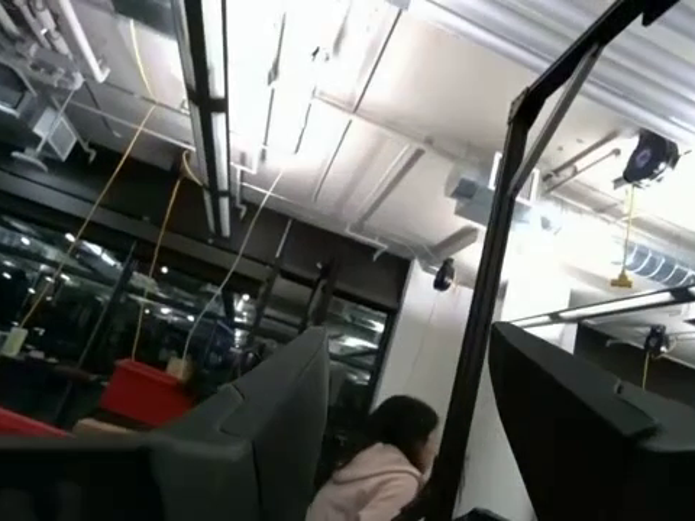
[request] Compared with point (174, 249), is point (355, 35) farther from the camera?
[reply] no
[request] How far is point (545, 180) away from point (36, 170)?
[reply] 4.88 m
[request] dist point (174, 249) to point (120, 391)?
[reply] 2.71 m
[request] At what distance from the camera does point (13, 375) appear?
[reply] 4.06 m
